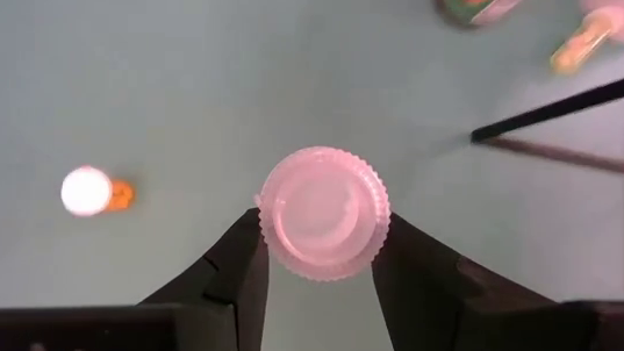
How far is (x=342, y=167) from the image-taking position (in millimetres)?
92

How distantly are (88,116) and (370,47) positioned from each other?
0.229 meters

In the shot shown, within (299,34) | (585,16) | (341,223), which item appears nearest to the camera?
(341,223)

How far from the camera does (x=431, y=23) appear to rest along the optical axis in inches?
13.05

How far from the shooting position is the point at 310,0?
12.39 inches

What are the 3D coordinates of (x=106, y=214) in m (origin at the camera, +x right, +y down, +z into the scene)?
(-0.149, 0.028, 0.268)

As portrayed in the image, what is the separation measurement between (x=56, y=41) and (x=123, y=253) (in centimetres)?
16.9

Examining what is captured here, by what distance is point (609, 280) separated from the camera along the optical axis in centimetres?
33.1

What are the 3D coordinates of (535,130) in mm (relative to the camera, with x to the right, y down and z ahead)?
(192, -39, 335)

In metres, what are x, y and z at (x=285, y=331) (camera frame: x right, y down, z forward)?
(-0.020, 0.114, 0.279)

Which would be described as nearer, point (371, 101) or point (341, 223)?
point (341, 223)

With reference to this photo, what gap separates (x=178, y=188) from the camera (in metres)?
0.279

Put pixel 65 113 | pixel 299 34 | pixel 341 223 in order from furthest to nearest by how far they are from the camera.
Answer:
1. pixel 299 34
2. pixel 65 113
3. pixel 341 223

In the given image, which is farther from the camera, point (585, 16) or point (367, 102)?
point (585, 16)

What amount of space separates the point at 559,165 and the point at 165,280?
0.337m

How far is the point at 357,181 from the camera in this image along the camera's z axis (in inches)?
3.61

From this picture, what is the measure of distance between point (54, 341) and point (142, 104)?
0.914 ft

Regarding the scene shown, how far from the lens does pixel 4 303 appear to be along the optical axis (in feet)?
0.815

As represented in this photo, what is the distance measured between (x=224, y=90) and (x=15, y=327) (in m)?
0.276

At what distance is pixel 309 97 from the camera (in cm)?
30.5

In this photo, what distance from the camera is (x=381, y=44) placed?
0.321m

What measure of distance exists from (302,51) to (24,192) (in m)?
0.233
